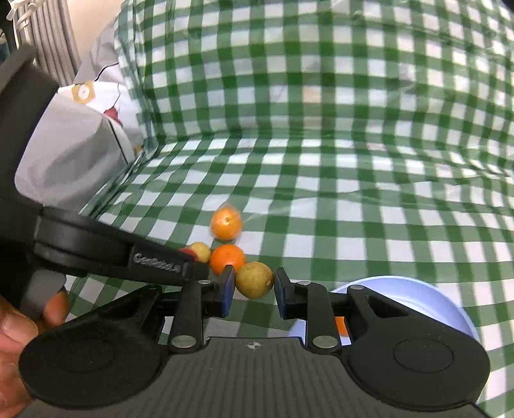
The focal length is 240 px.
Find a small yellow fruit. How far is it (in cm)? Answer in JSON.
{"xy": [254, 280], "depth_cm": 13.0}
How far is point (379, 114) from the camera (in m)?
0.37
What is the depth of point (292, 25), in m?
0.32
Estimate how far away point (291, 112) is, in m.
0.41
